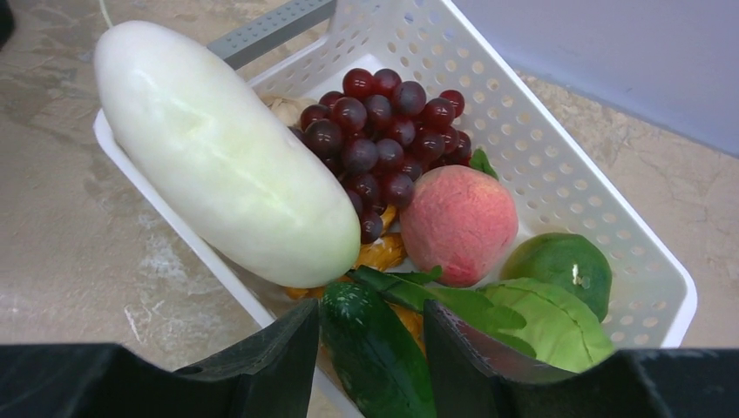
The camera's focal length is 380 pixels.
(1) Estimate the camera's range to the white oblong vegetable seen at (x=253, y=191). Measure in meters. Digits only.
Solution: 0.143
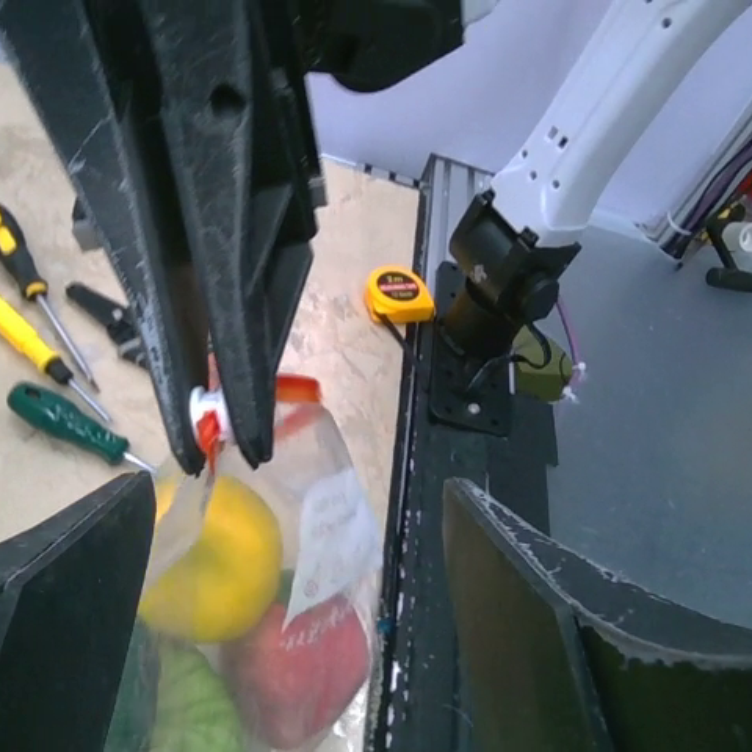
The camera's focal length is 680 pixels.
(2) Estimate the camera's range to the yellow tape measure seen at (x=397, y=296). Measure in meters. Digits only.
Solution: 0.608
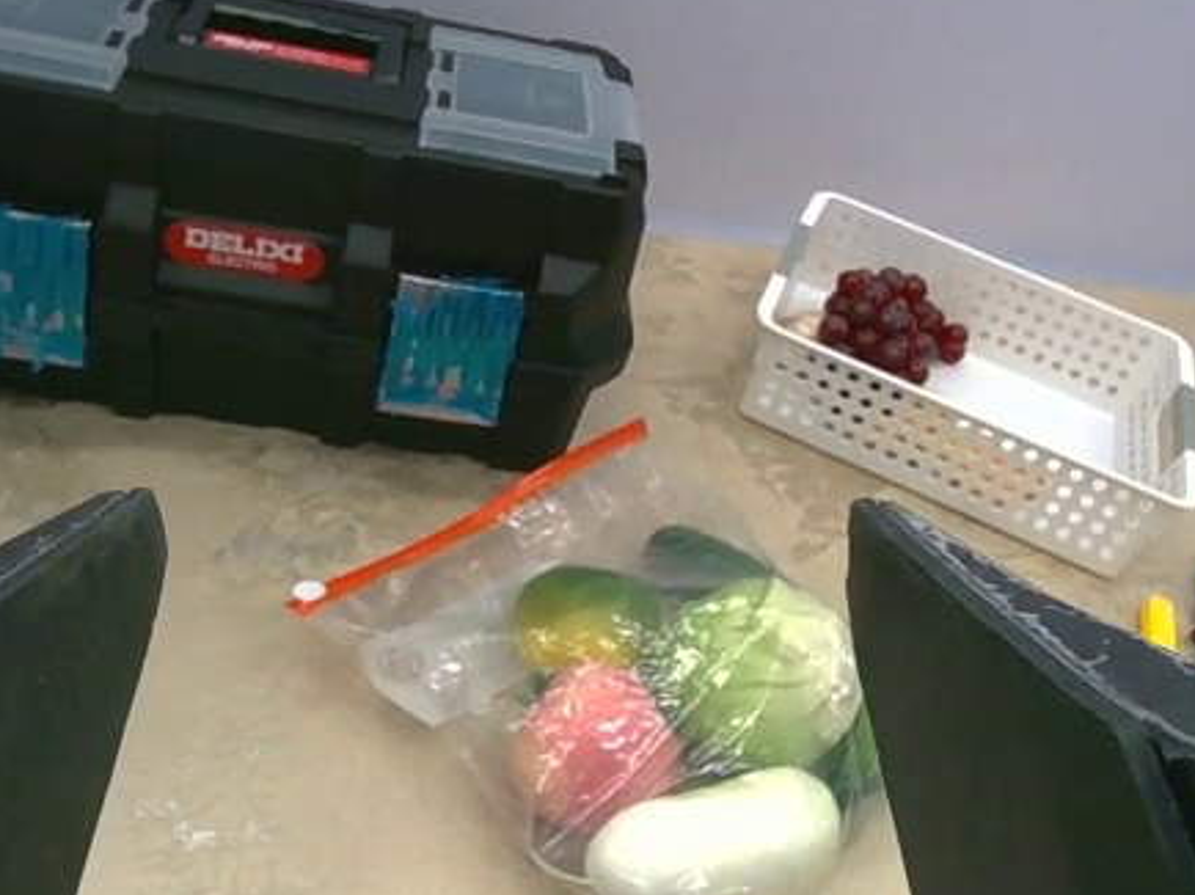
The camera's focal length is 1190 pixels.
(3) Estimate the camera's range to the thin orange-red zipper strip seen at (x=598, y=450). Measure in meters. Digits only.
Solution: 0.707
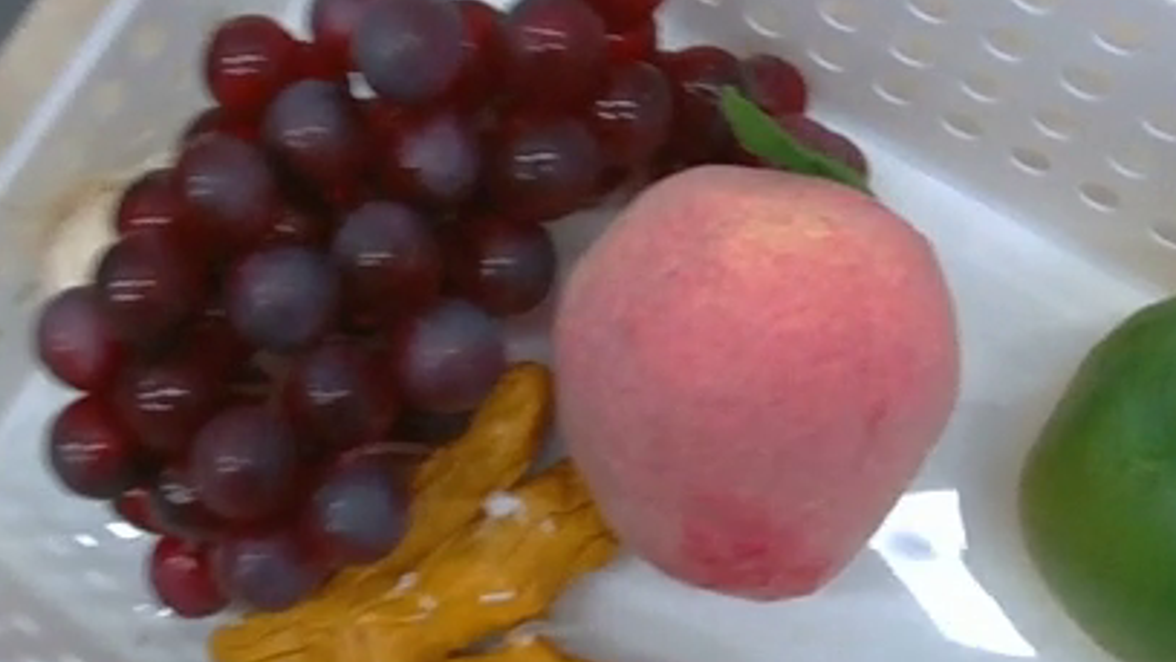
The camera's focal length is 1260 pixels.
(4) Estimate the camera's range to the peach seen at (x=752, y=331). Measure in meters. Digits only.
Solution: 0.200
